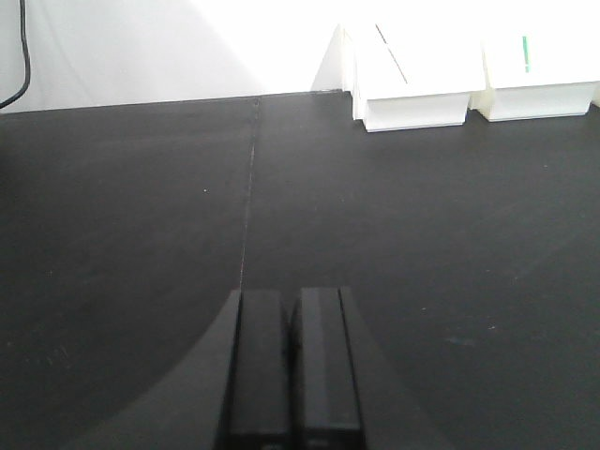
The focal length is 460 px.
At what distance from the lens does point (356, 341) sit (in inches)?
3.64

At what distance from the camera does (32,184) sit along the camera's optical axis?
55.4cm

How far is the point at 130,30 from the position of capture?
0.74 metres

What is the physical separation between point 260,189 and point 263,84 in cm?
34.6

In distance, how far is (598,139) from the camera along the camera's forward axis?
1.817 feet

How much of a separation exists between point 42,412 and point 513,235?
14.80 inches

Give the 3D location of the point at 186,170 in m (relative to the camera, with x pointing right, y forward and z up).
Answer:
(-0.126, 0.561, 0.040)

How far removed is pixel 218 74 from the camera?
784mm

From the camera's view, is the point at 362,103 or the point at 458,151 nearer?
the point at 458,151

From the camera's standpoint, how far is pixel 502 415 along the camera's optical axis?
26.0 centimetres

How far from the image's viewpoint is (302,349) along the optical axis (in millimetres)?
89

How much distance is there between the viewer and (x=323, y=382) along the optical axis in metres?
0.08

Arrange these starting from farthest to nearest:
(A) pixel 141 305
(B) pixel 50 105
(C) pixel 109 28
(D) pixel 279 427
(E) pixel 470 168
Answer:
(B) pixel 50 105 → (C) pixel 109 28 → (E) pixel 470 168 → (A) pixel 141 305 → (D) pixel 279 427

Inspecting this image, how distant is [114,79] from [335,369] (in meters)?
0.80

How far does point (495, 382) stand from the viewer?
0.28 m

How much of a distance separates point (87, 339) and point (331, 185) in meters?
0.28

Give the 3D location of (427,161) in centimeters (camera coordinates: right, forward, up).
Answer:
(15.8, 53.3, 4.8)

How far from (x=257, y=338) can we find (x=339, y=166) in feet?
1.50

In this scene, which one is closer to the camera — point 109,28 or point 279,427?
point 279,427

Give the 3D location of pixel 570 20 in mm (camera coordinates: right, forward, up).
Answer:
(394, 654, 258)

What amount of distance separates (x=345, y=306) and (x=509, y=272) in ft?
1.00

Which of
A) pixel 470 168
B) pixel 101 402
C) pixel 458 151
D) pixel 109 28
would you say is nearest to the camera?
pixel 101 402

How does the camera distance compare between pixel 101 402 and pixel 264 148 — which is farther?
pixel 264 148
